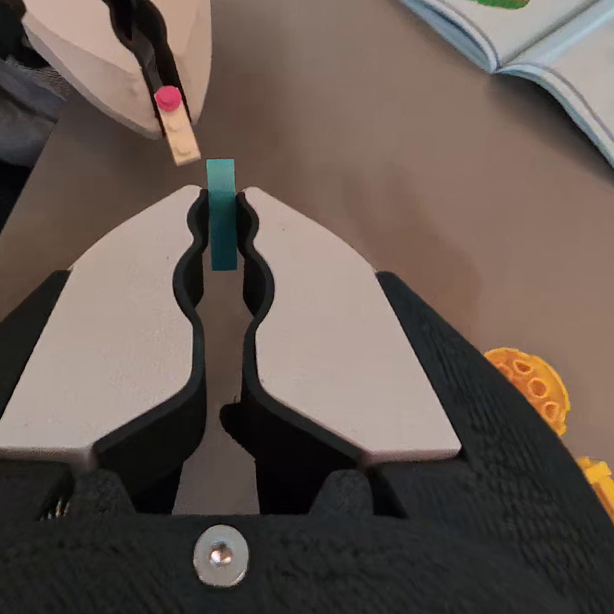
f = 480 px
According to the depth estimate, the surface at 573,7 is 25.2 centimetres from the camera.
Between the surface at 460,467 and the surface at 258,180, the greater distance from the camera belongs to the surface at 258,180.
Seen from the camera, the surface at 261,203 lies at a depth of 11.4 centimetres.
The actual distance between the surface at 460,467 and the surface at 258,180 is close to 18.0 centimetres.
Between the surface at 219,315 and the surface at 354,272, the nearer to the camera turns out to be the surface at 354,272.
